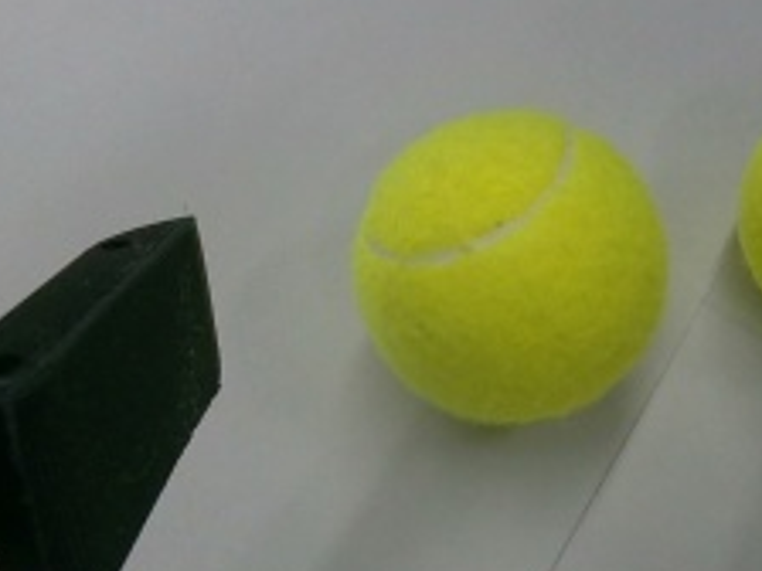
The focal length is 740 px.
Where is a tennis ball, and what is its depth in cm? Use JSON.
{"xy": [511, 246], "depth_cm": 13.1}
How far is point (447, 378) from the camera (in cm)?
14.1
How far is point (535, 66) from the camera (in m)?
0.237
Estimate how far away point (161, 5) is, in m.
0.233
